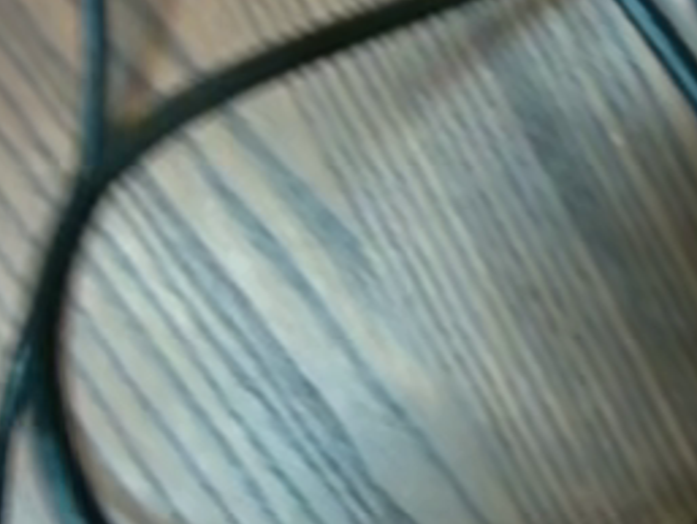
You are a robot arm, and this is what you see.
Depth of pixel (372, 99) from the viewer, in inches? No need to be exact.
It's roughly 6 in from the lens.
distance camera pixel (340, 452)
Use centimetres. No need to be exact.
Roughly 17 cm.
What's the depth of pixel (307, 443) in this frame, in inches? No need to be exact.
Roughly 7 in from the viewpoint.
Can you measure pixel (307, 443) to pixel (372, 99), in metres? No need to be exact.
My estimate is 0.07 m.
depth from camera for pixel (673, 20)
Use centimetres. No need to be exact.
Its depth is about 13 cm.
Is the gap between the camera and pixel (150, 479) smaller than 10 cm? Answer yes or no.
No
